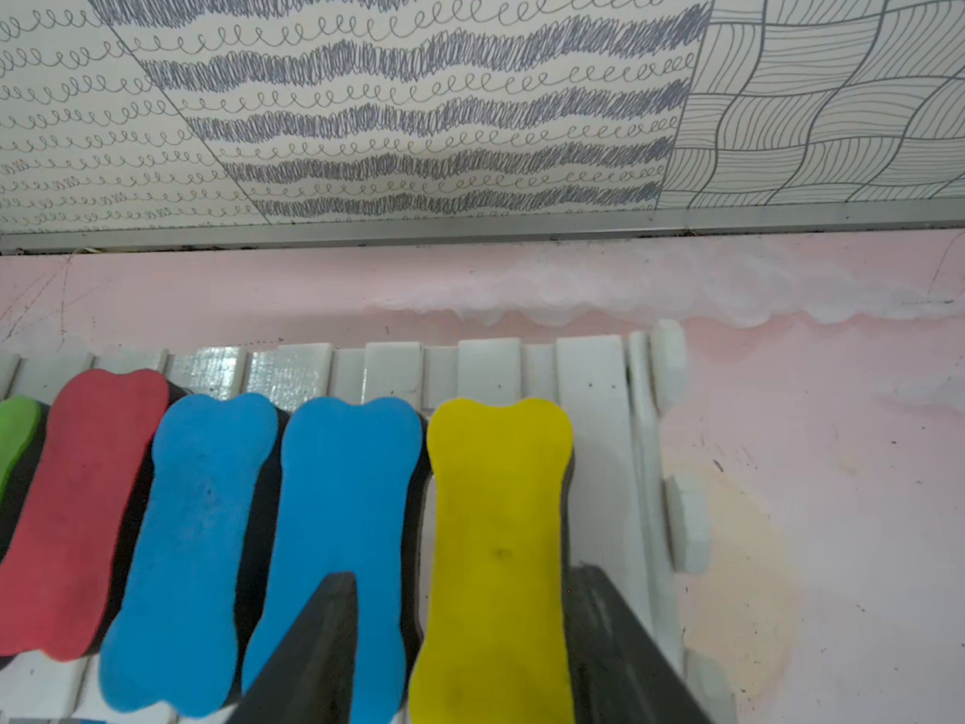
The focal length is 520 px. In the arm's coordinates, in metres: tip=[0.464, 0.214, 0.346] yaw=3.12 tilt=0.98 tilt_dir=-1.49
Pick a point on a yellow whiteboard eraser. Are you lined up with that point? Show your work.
Yellow whiteboard eraser: at (496, 489)
Where the gripper would land if it went straight down: (472, 599)
Gap right in the picture ≈ 0.006 m
Gap up in the picture ≈ 0.022 m
Picture right, in the arm's axes = (cos(yaw), sin(yaw)) = (cos(3.12), sin(3.12)) = (-1.000, 0.022)
Picture up, in the arm's axes = (-sin(yaw), cos(yaw)) = (-0.022, -1.000)
Move = gap right * picture right + gap up * picture up = 0.006 * (-1.000, 0.022) + 0.022 * (-0.022, -1.000) = (-0.006, -0.022) m
Goal = tip + move = (0.464, 0.214) + (-0.006, -0.022) = (0.458, 0.192) m
Distance to move = sqrt((-0.006)^2 + (-0.022)^2) = 0.023 m
Lined up (within 0.02 m)? 0.023 >= 0.02, so no
